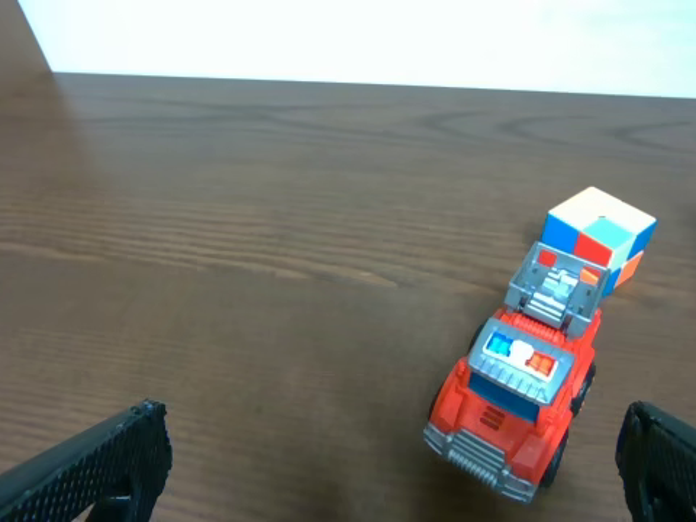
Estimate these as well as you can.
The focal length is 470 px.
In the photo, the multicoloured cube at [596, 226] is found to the right of the gripper.
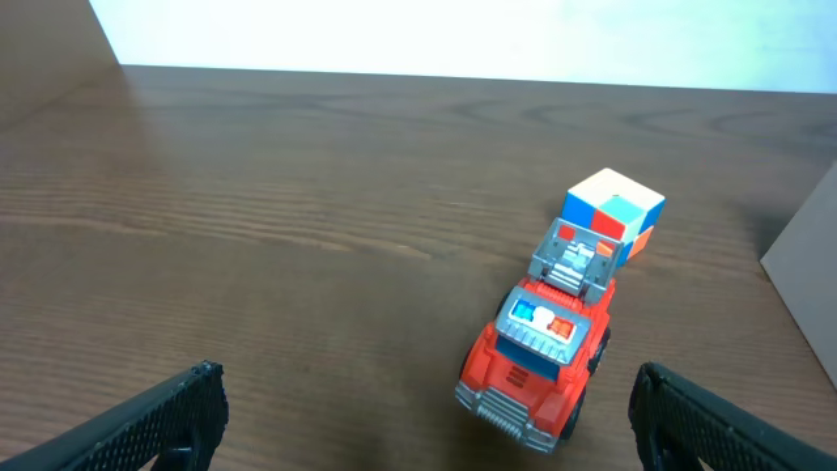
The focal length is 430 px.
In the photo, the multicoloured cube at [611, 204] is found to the right of the gripper.
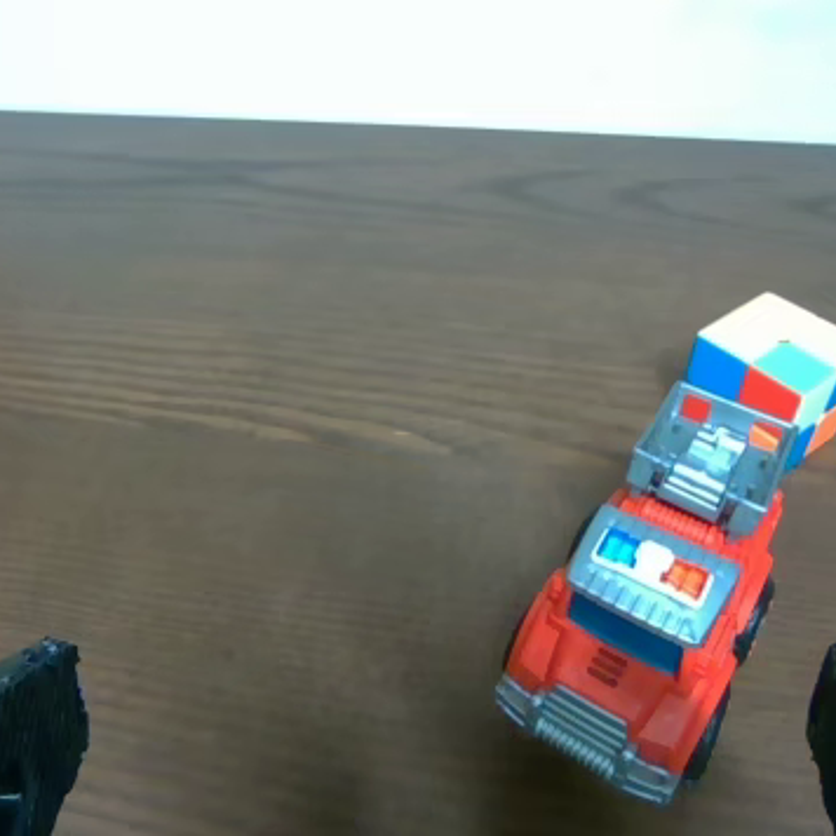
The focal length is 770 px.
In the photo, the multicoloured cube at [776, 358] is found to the right of the gripper.
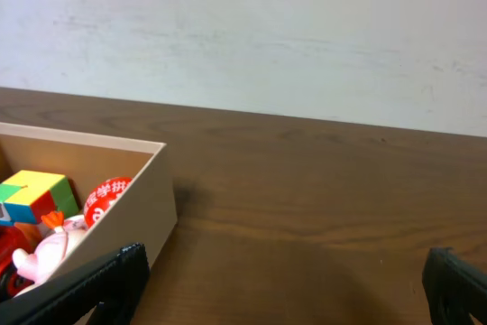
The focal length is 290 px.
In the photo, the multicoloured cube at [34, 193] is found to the left of the gripper.
